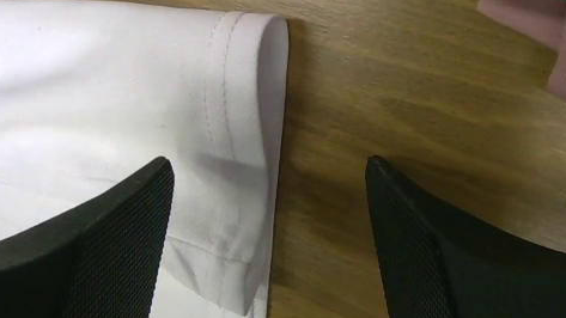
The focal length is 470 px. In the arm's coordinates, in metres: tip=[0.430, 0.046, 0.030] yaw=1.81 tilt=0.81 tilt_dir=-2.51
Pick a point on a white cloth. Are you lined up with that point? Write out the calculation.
White cloth: at (36, 102)
Spot straight below the gripper: (276, 161)
Error right in the picture ≈ -0.106 m
Error up in the picture ≈ 0.017 m
Picture right, in the arm's axes = (cos(yaw), sin(yaw)) = (cos(1.81), sin(1.81)) = (-0.237, 0.972)
Picture up, in the arm's axes = (-sin(yaw), cos(yaw)) = (-0.972, -0.237)
Move = error right × picture right + error up × picture up = -0.106 × (-0.237, 0.972) + 0.017 × (-0.972, -0.237) = (0.009, -0.107) m
Target = tip + move = (0.430, 0.046) + (0.009, -0.107) = (0.439, -0.061) m
Distance to move = √(0.009² + (-0.107)²) = 0.107 m
Lined up (within 0.02 m)? 0.107 ≥ 0.02, so no
